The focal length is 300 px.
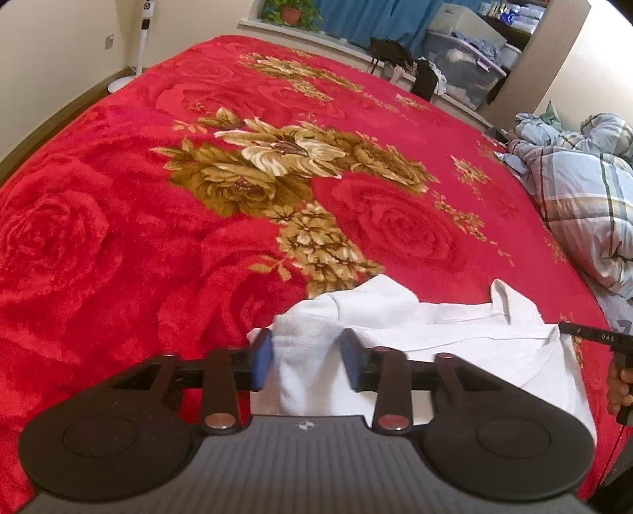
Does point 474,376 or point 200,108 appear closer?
point 474,376

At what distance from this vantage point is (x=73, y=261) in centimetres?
18.5

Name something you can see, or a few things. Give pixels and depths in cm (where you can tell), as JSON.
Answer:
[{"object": "red flowered blanket", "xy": [119, 237], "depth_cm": 21.7}, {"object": "white garment", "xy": [435, 328]}, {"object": "plaid blue quilt", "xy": [586, 190]}]

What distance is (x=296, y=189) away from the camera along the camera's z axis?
0.355 metres

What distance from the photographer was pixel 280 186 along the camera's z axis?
0.346 m

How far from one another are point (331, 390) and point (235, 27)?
193.8 cm

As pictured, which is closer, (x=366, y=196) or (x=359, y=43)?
(x=366, y=196)

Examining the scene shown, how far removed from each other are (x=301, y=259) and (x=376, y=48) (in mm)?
1984

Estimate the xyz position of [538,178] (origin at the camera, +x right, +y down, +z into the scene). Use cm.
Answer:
(92.3, -34.1, 87.8)

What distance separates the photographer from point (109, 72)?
1183 millimetres

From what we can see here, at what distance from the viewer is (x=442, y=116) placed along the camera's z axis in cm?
120.6

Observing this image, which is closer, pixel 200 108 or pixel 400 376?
pixel 400 376

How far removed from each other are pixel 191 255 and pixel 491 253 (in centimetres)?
46.9

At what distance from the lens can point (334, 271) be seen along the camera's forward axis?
286mm

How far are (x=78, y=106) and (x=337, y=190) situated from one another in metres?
1.616

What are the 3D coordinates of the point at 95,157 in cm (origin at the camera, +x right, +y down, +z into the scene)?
(-25.2, -12.6, 26.4)

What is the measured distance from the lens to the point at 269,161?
1.243 feet

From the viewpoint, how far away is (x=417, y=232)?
1.271 feet
